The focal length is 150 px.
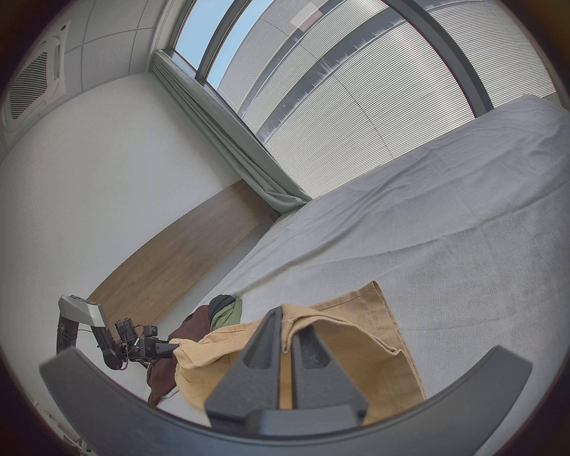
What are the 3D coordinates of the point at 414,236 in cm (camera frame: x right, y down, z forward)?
(23.7, 1.4, 22.9)

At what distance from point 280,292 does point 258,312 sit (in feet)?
0.26

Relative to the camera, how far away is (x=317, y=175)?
105.5 centimetres

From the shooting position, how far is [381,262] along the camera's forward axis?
0.800ft

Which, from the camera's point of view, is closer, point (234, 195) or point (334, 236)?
point (334, 236)

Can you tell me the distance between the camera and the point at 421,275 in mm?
168

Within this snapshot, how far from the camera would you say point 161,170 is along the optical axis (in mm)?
909

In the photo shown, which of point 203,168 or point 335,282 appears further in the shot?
point 203,168

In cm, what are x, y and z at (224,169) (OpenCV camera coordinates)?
(-51.3, -50.6, 123.0)

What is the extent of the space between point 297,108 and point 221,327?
1.18m

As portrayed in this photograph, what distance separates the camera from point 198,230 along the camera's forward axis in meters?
0.94

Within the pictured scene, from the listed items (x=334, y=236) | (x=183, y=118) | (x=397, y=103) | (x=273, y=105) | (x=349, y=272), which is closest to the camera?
(x=349, y=272)

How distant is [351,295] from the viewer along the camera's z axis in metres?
0.23

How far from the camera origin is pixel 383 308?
0.17 m

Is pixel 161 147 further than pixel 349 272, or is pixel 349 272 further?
pixel 161 147

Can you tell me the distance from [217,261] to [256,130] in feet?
3.32

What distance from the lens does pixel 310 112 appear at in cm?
82.5

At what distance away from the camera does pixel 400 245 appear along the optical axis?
24.2cm

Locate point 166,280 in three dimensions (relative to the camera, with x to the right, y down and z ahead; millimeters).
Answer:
(-686, 302, 736)

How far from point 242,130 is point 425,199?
3.834ft

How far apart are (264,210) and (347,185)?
72.0cm

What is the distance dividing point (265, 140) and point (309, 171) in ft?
1.37

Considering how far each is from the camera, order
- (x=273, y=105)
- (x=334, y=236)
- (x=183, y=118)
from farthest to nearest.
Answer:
(x=183, y=118) > (x=273, y=105) > (x=334, y=236)
